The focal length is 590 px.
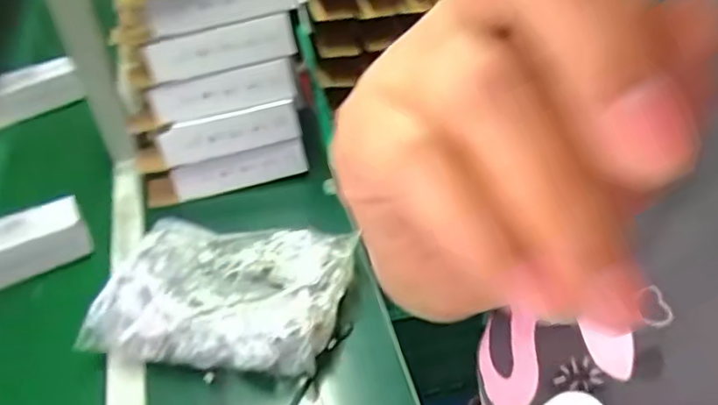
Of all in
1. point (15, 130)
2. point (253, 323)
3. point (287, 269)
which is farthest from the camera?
point (15, 130)

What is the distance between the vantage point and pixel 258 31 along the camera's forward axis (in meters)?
0.826

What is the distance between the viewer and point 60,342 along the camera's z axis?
0.771m

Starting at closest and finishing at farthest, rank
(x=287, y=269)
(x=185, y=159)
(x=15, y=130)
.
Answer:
(x=287, y=269) < (x=185, y=159) < (x=15, y=130)

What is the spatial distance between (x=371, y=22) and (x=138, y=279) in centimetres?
52.3

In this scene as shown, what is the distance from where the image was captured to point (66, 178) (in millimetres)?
1133

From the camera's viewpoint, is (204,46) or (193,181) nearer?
(204,46)

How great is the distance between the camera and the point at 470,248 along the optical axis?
106 millimetres

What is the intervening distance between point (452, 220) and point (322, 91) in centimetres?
91.7

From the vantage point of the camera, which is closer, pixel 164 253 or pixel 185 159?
pixel 164 253

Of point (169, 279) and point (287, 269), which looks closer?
point (169, 279)

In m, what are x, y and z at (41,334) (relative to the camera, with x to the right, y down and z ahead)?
(-0.412, 0.171, 0.768)

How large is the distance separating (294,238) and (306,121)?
265 millimetres

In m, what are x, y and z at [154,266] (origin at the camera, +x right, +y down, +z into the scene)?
(-0.245, 0.077, 0.709)

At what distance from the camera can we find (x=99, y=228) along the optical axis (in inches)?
46.26

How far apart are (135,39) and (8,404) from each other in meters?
0.487

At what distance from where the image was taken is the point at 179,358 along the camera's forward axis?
2.250 feet

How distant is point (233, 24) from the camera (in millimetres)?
814

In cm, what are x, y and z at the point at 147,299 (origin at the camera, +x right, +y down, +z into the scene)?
(-24.6, 11.3, 68.9)

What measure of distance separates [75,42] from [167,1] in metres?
0.385

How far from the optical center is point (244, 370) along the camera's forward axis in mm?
686

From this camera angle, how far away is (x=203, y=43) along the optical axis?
81.6 centimetres

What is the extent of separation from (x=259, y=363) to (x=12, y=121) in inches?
28.44
